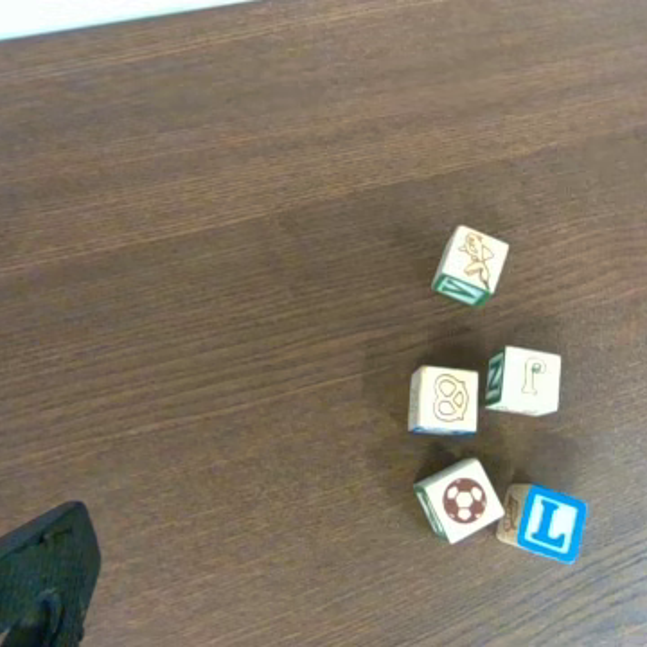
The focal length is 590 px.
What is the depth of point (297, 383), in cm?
31.5
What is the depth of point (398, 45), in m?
0.381
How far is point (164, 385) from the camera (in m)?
0.305
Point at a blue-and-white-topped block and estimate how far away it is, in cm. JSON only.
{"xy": [541, 523], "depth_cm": 28.1}
